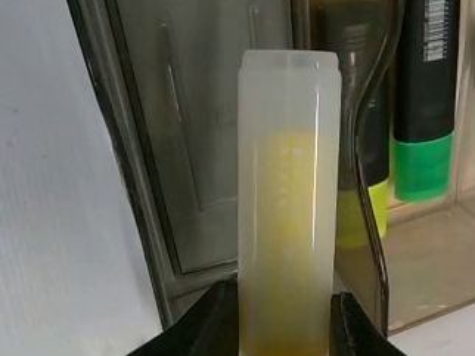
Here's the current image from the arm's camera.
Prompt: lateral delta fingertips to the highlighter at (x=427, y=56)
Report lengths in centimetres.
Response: Right 5.2 cm.

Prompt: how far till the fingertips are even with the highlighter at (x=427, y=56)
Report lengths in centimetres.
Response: ~11.4 cm.

